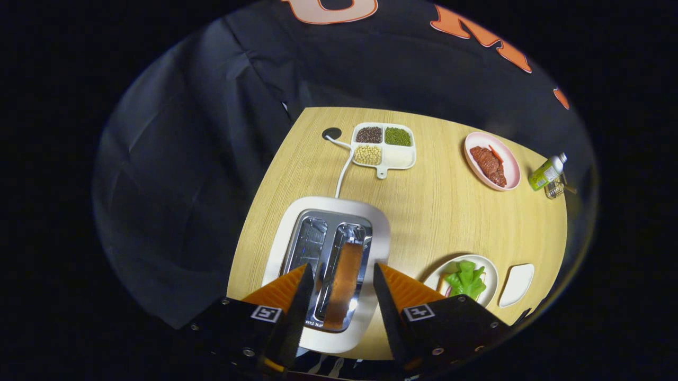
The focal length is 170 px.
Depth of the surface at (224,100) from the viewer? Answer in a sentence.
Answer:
Seen from the camera, the surface at (224,100) lies at a depth of 18.6 in.
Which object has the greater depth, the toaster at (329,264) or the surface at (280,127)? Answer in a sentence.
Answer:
Between the toaster at (329,264) and the surface at (280,127), the more distant from the lens is the surface at (280,127).
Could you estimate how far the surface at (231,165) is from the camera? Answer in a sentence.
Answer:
In this image, the depth of the surface at (231,165) is roughly 26.6 in.
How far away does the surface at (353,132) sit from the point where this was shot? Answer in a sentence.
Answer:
From the lens, the surface at (353,132) is about 18.9 in away.
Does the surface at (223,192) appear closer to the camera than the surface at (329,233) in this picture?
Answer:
No
